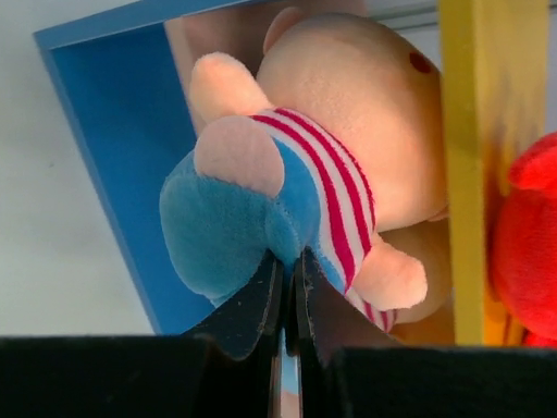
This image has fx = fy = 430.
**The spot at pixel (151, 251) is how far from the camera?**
Approx. 36.5 centimetres

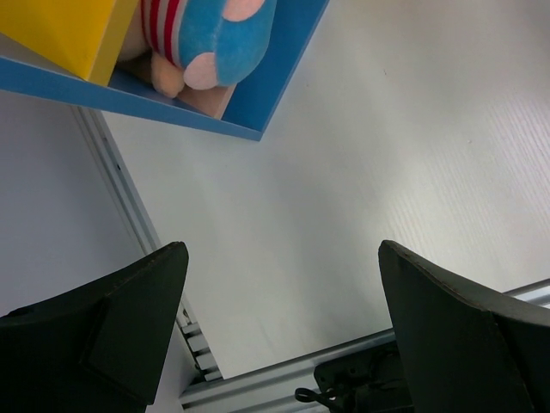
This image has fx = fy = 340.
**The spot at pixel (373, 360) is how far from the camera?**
Approx. 39.8 centimetres

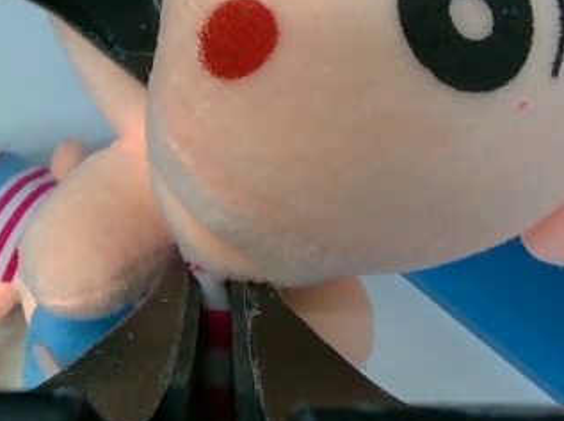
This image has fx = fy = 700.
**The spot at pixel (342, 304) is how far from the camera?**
Approx. 12.7 centimetres

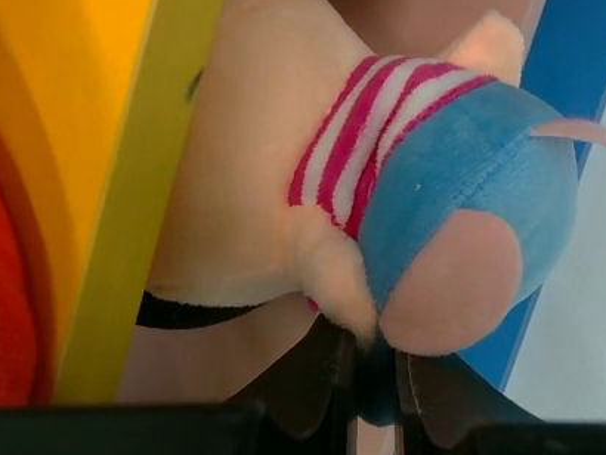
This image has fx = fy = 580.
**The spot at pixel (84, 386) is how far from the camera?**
Approx. 9.6 centimetres

